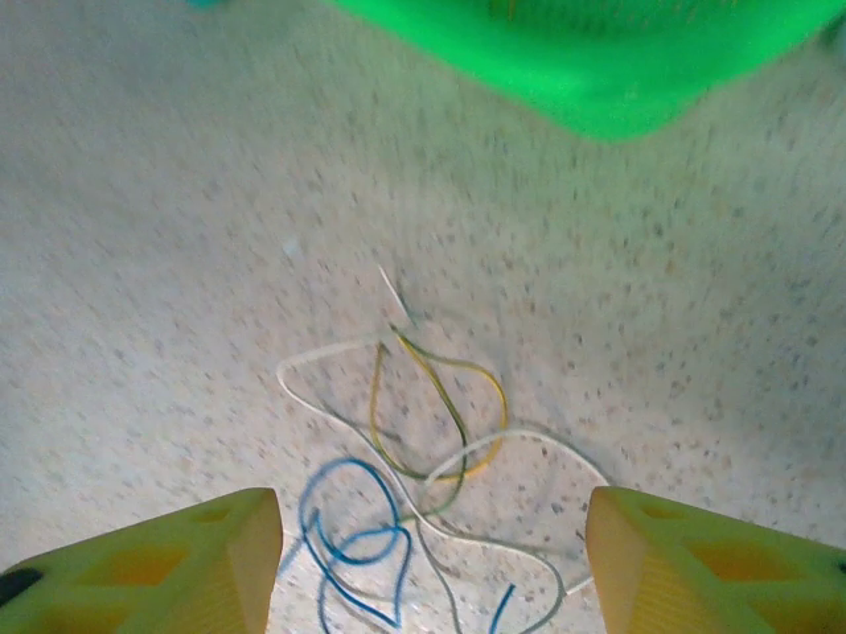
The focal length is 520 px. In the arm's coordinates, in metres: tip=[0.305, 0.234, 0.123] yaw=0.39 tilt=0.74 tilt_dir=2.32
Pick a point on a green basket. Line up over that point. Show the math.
Green basket: pixel (612, 69)
Going straight down, the gripper lands at: (523, 472)
Gap right in the image ≈ 0.040 m
Gap up in the image ≈ 0.095 m
Image right, in the arm's axes = (cos(yaw), sin(yaw)) = (cos(0.39), sin(0.39)) = (0.925, 0.380)
Image up, in the arm's axes = (-sin(yaw), cos(yaw)) = (-0.380, 0.925)
Move = gap right × image right + gap up × image up = 0.040 × (0.925, 0.380) + 0.095 × (-0.380, 0.925) = (0.001, 0.103) m
Goal = tip + move = (0.305, 0.234) + (0.001, 0.103) = (0.306, 0.337) m
Distance to move = √(0.001² + 0.103²) = 0.103 m
Lined up before the move (within 0.02 m)? 0.103 ≥ 0.02, so no
